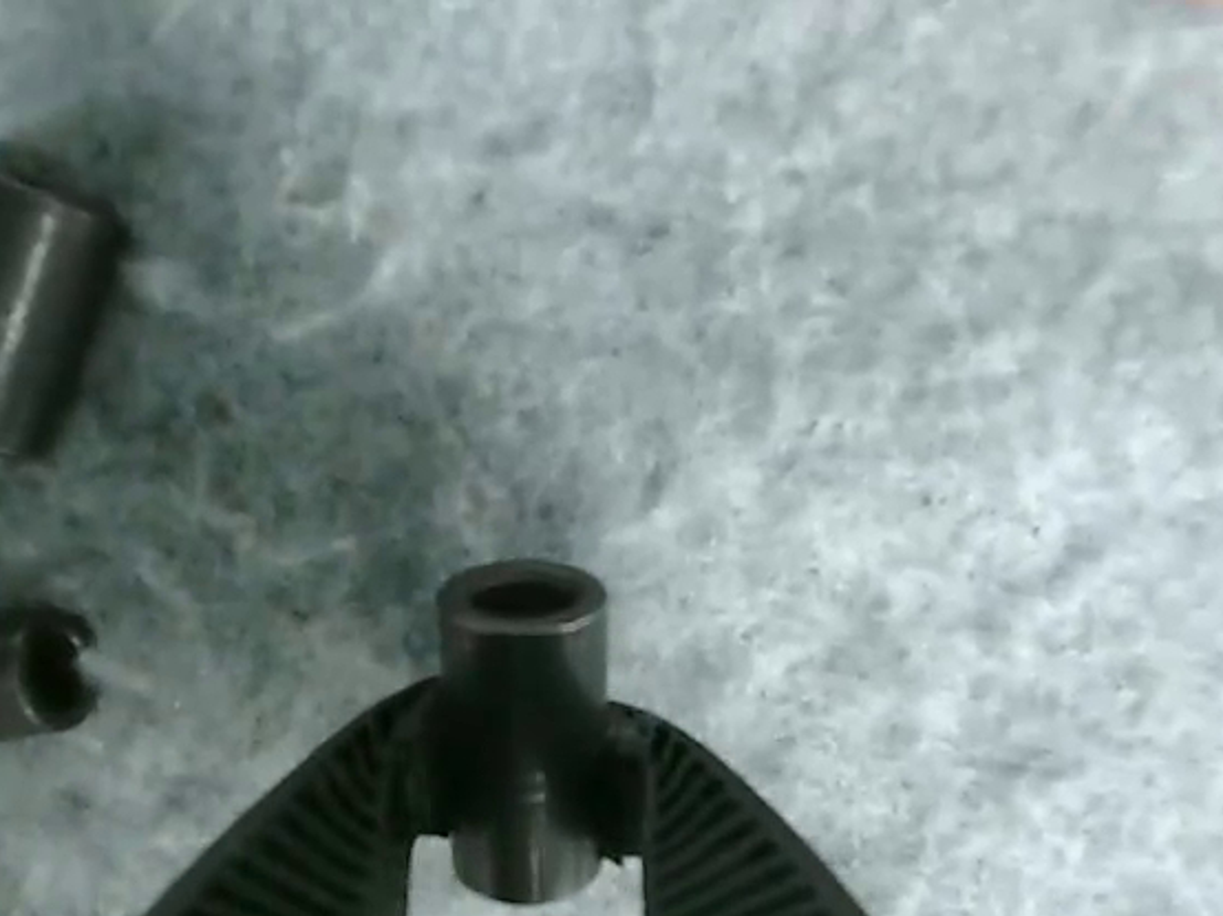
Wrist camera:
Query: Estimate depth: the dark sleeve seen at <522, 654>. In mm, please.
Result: 105 mm.
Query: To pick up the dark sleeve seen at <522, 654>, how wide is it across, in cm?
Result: 2.0 cm.
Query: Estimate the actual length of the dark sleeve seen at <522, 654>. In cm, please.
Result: 3.9 cm.
